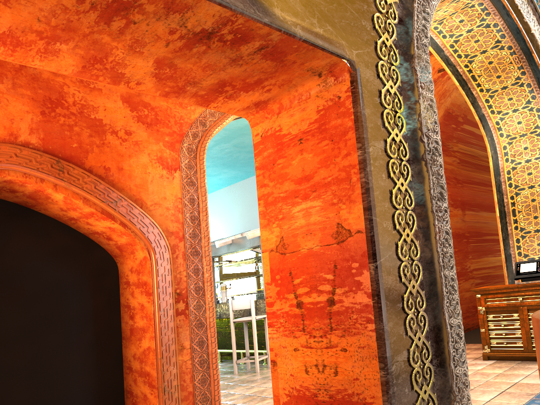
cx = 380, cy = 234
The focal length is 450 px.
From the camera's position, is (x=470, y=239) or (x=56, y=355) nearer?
(x=56, y=355)

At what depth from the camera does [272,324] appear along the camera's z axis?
333 cm

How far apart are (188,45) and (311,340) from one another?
1.95 metres

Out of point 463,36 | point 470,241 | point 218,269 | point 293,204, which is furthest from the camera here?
point 218,269

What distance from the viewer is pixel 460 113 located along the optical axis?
1029 centimetres

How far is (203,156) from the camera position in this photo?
5.39 metres

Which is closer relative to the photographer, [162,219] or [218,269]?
[162,219]

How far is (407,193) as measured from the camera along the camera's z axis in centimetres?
305

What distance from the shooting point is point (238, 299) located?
26.1 feet

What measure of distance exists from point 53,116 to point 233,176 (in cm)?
733

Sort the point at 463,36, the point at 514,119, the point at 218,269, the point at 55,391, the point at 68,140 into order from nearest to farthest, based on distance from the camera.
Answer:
the point at 68,140
the point at 55,391
the point at 463,36
the point at 514,119
the point at 218,269

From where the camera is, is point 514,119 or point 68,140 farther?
point 514,119

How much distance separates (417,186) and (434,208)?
20 cm

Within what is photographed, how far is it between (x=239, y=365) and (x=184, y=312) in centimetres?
418

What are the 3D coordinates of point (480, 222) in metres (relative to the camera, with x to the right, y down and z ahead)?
(2.50, -0.30, 11.00)

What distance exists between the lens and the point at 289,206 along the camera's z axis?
3.22 m

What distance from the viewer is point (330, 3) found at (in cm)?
273

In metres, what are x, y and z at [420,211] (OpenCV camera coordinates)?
(0.30, -0.17, 3.17)

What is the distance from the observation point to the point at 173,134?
5.22 meters

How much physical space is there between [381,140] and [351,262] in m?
0.82

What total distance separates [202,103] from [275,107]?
50cm

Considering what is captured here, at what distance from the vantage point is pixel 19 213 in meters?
4.67

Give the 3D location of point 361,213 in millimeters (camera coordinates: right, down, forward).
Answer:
(-107, -133, 2786)
